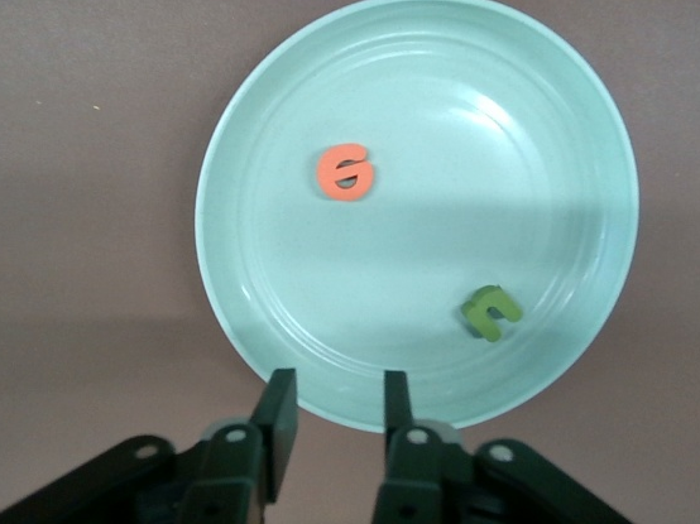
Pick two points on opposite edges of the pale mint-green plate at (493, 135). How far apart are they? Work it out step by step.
Actual span ≈ 19.8 cm
Edge pixels: (196, 211), (637, 211)
Span in the image = 637 − 196 = 441 px
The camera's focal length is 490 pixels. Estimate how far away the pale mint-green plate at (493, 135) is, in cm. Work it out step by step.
Depth = focal length × actual span ÷ span in the image = 490 × 19.8 ÷ 441 = 22.0 cm
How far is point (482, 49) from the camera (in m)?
0.216
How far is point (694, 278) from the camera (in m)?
0.265
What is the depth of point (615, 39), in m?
0.235
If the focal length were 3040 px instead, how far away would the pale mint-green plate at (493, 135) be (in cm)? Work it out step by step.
Depth = focal length × actual span ÷ span in the image = 3040 × 19.8 ÷ 441 = 136.5 cm
